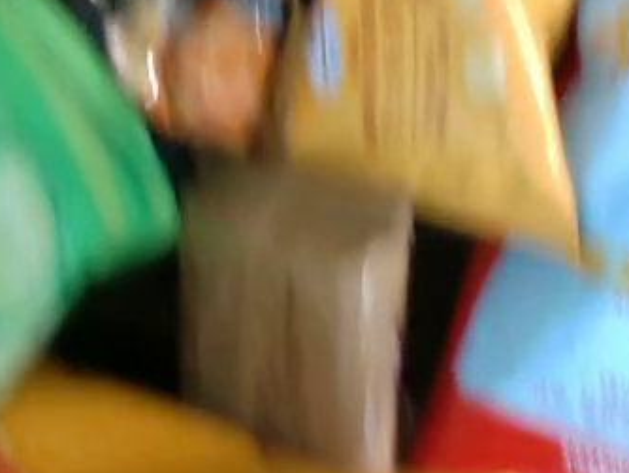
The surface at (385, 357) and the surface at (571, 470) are 2 inches apart.
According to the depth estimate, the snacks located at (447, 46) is 9 inches from the camera.
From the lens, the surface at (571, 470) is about 9 inches away.
